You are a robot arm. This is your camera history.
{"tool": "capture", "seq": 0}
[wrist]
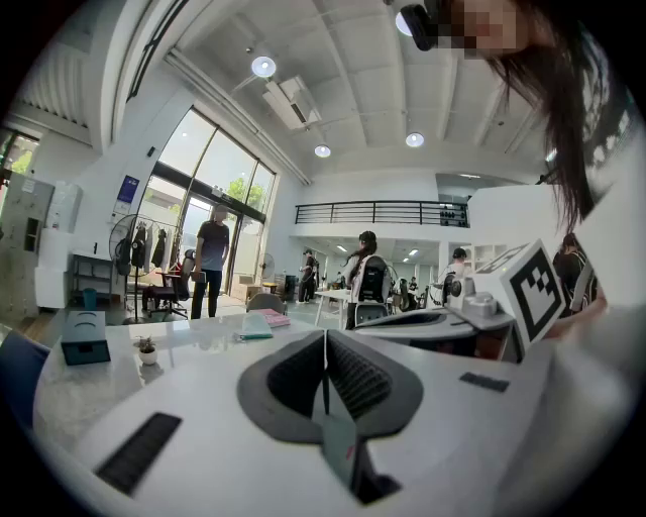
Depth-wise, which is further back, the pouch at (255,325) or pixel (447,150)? pixel (447,150)
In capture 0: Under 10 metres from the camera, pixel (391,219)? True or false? True
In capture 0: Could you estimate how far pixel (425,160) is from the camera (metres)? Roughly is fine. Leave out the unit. 4.2
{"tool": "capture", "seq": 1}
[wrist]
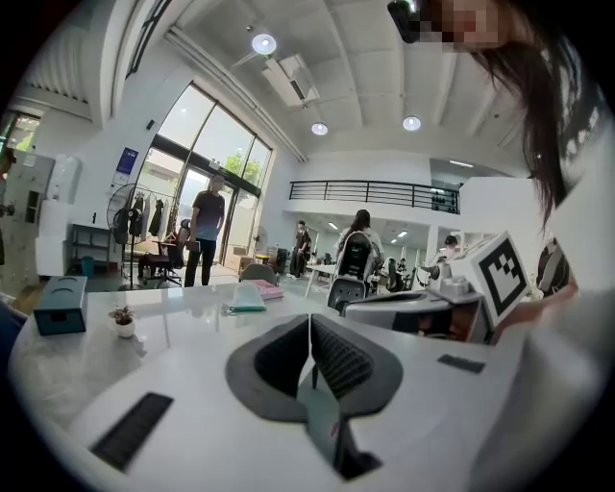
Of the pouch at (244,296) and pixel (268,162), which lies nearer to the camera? pouch at (244,296)
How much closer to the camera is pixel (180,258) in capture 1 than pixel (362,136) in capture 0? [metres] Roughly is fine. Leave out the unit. 2.5
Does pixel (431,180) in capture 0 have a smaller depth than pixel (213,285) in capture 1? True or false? False
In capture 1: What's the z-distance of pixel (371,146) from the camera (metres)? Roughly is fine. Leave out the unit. 4.4
